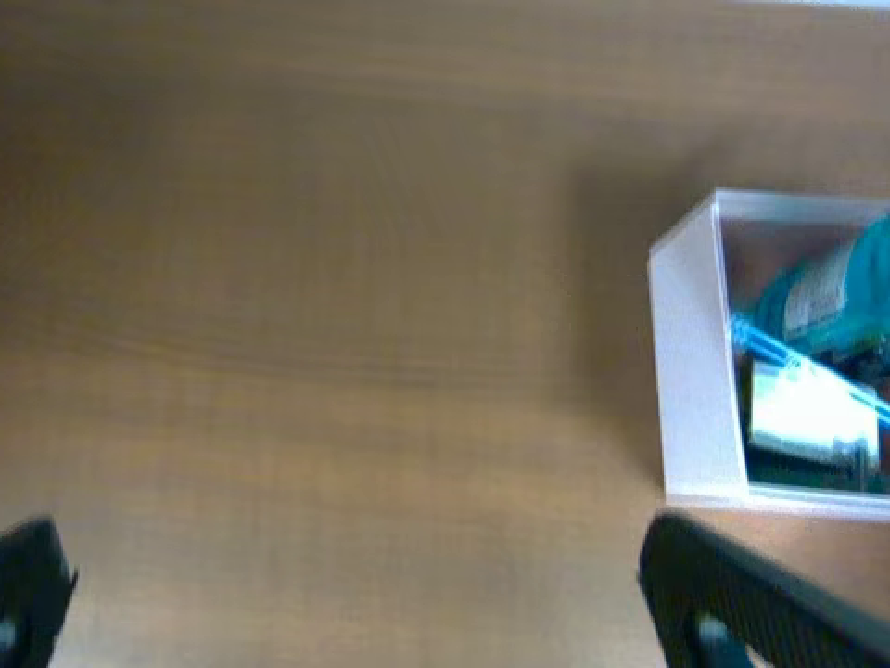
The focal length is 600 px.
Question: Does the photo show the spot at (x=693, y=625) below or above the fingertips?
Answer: below

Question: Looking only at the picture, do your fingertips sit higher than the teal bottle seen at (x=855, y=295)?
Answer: no

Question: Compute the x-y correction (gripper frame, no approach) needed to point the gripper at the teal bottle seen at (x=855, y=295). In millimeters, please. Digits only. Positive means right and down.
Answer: [300, 66]

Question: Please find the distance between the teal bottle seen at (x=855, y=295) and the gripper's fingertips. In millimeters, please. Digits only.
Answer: 408

